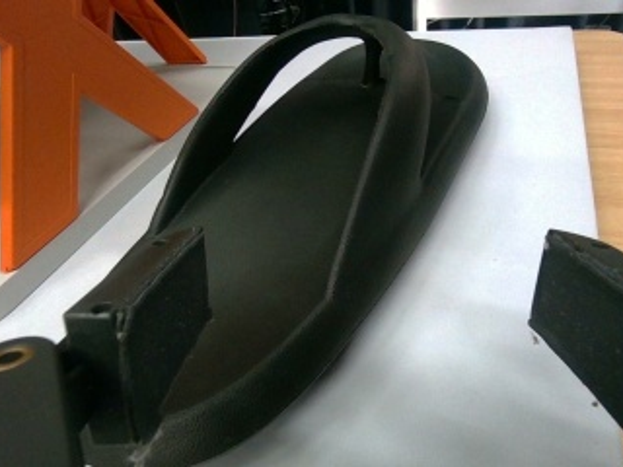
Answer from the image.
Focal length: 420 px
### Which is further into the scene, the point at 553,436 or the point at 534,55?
the point at 534,55

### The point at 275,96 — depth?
30.5 cm

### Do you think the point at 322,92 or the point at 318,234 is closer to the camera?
the point at 318,234

